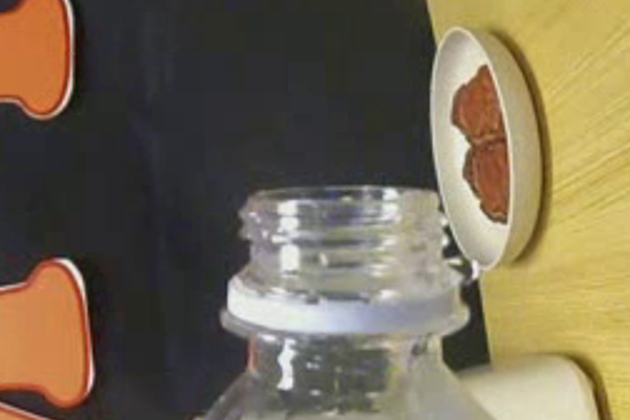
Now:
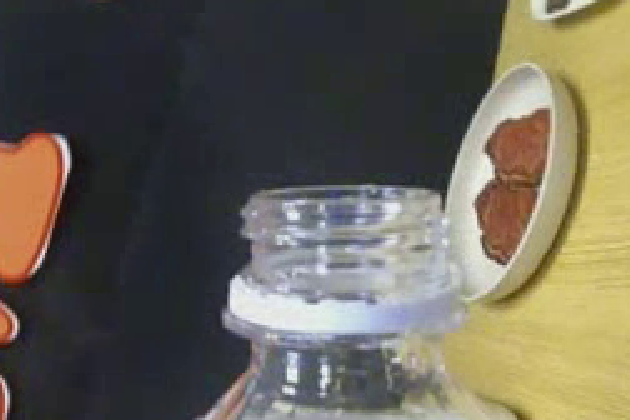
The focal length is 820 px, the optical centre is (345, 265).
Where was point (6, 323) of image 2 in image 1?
out of view
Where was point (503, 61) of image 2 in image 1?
[437, 36]
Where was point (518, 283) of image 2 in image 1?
[527, 236]
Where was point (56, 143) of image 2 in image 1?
[63, 267]
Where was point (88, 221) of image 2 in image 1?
[121, 328]
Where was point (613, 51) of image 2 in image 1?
out of view
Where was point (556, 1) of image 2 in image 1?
out of view
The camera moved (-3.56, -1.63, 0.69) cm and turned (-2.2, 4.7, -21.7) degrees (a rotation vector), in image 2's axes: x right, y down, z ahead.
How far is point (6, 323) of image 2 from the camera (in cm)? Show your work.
In image 1: out of view, so can't triangulate
Depth: about 72.2 cm
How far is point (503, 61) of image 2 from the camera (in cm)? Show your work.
In image 1: (437, 36)
Lens distortion: too large to triangulate
Depth: about 78.6 cm
